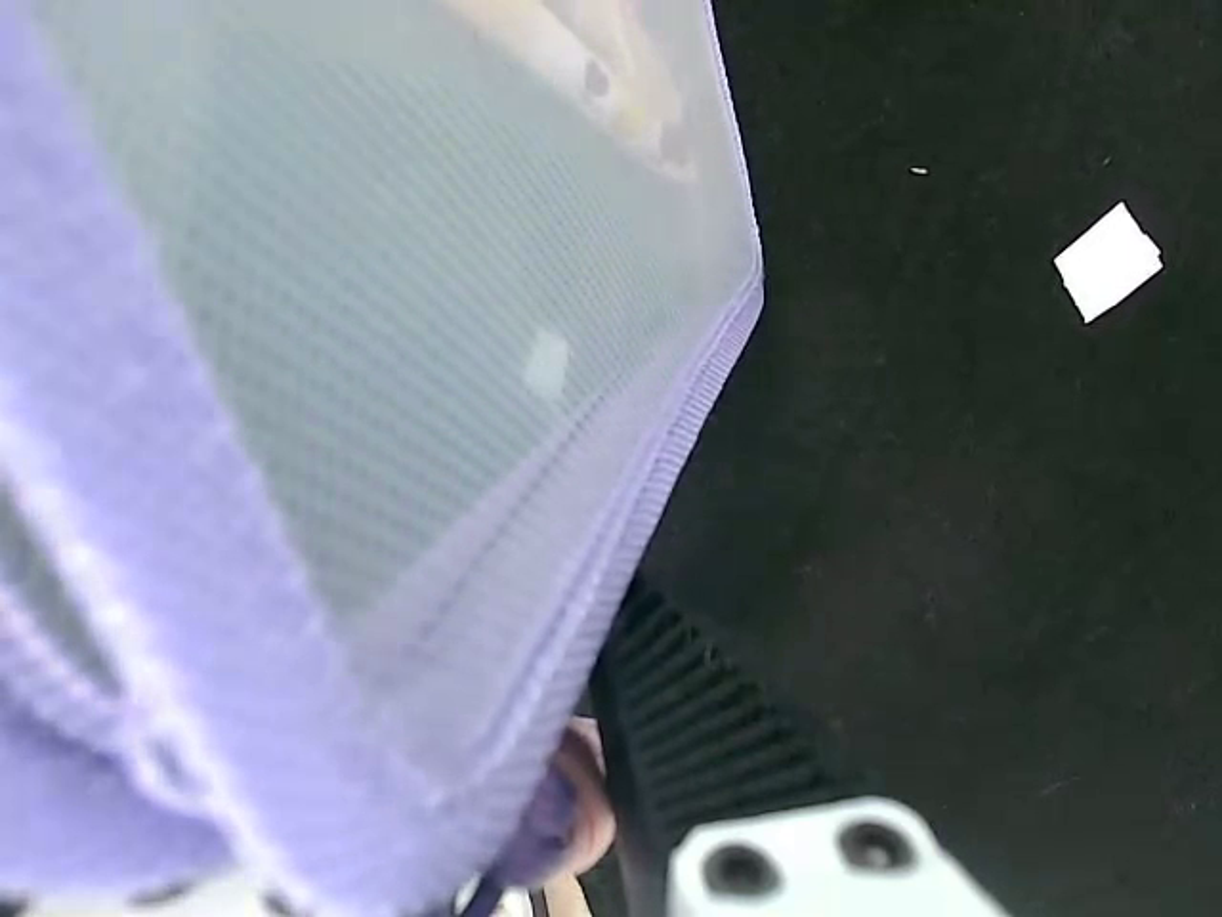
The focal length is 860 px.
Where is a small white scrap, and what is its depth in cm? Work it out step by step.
Pixel: (1108, 264)
Edges: (1083, 236), (1129, 294)
Size in the image = √((1129 − 1083)² + (294 − 236)²) = 74 px
Physical size ≈ 2.1 cm
Distance from the camera = focal length × physical size ÷ size in the image = 860 × 2.1 ÷ 74 = 24.4 cm
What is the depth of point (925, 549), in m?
0.26
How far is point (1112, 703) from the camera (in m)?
0.27
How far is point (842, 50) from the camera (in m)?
0.22
